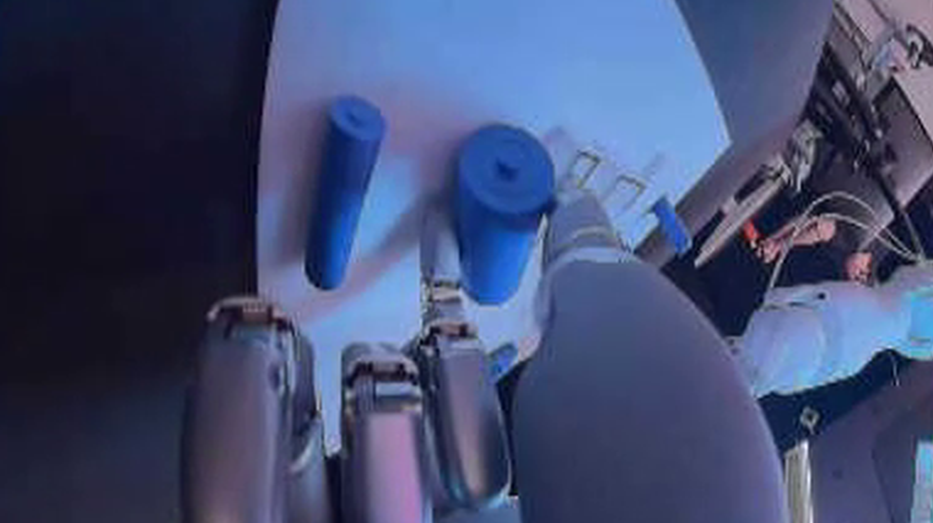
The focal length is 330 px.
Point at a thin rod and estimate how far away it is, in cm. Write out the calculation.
Position in the image: (342, 192)
Edge pixels: (325, 291), (359, 100)
Size in the image = sqrt((359 - 325)^2 + (291 - 100)^2) = 194 px
Real size ≈ 4.9 cm
Depth = focal length * real size / size in the image = 330 * 4.9 / 194 = 8.3 cm
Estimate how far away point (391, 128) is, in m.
0.091
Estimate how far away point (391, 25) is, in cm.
6.7
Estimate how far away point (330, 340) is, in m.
0.153
